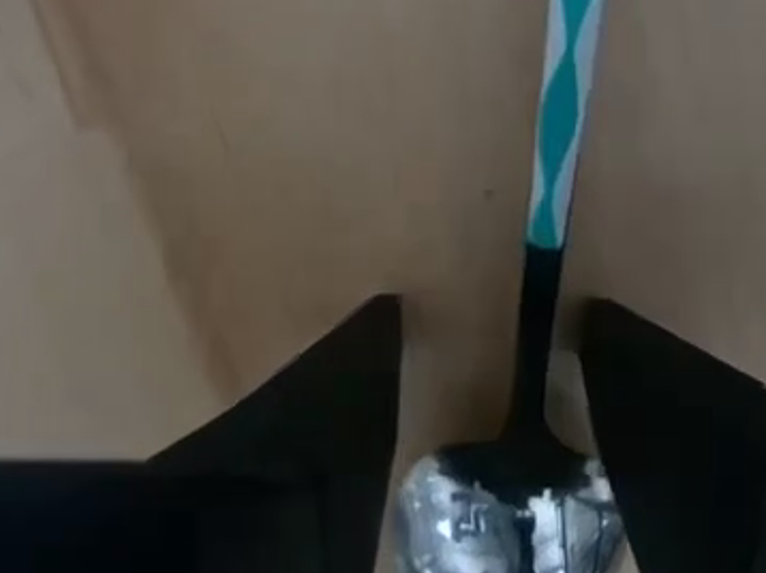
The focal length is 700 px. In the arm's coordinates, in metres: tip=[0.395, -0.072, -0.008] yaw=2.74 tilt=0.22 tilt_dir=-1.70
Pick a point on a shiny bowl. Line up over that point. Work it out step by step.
Shiny bowl: at (501, 520)
Where the gripper would land: (505, 337)
Gap right in the image ≈ -0.001 m
Gap up in the image ≈ -0.024 m
Image right, in the arm's axes = (cos(yaw), sin(yaw)) = (cos(2.74), sin(2.74)) = (-0.920, 0.391)
Image up, in the arm's axes = (-sin(yaw), cos(yaw)) = (-0.391, -0.920)
Move = gap right × image right + gap up × image up = -0.001 × (-0.920, 0.391) + (-0.024) × (-0.391, -0.920) = (0.010, 0.022) m
Goal = tip + move = (0.395, -0.072) + (0.010, 0.022) = (0.405, -0.050) m
Length of the move = √(0.010² + 0.022²) = 0.024 m
Lined up already (within 0.02 m)? 0.024 ≥ 0.02, so no
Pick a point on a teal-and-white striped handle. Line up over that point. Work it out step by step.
Teal-and-white striped handle: at (576, 20)
Where the gripper would land: (505, 337)
Gap right in the image ≈ 0.009 m
Gap up in the image ≈ 0.047 m
Image right, in the arm's axes = (cos(yaw), sin(yaw)) = (cos(2.74), sin(2.74)) = (-0.920, 0.391)
Image up, in the arm's axes = (-sin(yaw), cos(yaw)) = (-0.391, -0.920)
Move = gap right × image right + gap up × image up = 0.009 × (-0.920, 0.391) + 0.047 × (-0.391, -0.920) = (-0.027, -0.040) m
Goal = tip + move = (0.395, -0.072) + (-0.027, -0.040) = (0.368, -0.112) m
Length of the move = √((-0.027)² + (-0.040)²) = 0.048 m
Lined up already (within 0.02 m)? 0.048 ≥ 0.02, so no
